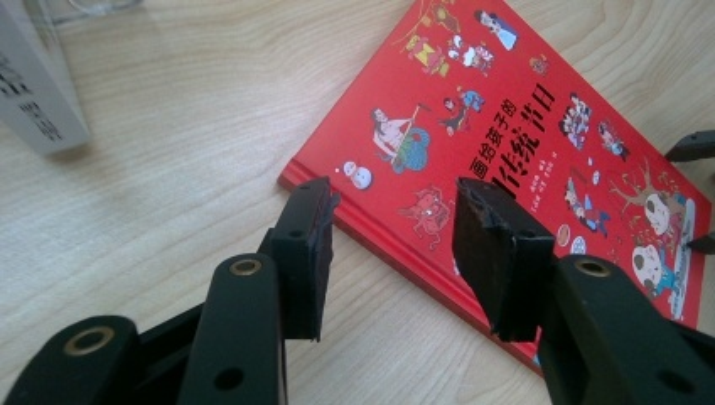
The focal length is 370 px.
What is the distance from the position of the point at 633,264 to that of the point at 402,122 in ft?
0.525

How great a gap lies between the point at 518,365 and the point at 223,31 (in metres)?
0.205

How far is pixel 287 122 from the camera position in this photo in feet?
0.523

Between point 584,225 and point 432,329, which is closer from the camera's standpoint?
point 432,329

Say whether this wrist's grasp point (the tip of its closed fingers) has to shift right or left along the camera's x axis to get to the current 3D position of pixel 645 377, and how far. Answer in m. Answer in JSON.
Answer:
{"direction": "right", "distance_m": 0.027}

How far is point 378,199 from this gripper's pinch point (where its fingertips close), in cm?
4.4

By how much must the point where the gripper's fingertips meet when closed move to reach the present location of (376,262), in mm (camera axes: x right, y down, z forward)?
(-1, 24, 49)

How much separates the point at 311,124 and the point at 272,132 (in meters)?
0.018

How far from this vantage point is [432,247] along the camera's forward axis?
160 mm

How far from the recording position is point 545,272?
0.247 feet

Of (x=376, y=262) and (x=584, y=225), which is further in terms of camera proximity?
(x=584, y=225)

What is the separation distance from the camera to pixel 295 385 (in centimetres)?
13.6

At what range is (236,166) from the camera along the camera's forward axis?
14.7 cm

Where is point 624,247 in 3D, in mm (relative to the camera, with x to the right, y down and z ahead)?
(154, 26, 209)

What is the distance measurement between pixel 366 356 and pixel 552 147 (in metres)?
0.152

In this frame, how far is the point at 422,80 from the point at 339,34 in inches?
1.85

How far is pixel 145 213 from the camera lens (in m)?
0.130

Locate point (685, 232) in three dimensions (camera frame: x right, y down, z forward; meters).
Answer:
(0.212, 0.019, 0.235)

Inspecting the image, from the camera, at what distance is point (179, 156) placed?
0.139 metres

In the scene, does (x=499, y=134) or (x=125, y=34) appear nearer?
(x=125, y=34)

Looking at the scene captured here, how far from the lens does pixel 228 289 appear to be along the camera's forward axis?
0.217ft

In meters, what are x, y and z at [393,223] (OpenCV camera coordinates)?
(0.015, 0.009, 0.155)

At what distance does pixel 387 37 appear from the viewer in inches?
7.03

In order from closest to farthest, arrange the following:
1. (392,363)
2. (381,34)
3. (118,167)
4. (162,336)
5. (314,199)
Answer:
1. (162,336)
2. (314,199)
3. (118,167)
4. (392,363)
5. (381,34)

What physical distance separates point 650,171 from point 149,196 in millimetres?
286

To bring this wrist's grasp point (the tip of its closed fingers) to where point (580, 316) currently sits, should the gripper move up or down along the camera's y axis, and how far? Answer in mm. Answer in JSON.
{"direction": "down", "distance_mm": 17}

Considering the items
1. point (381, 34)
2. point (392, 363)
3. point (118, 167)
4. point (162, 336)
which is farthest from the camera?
point (381, 34)
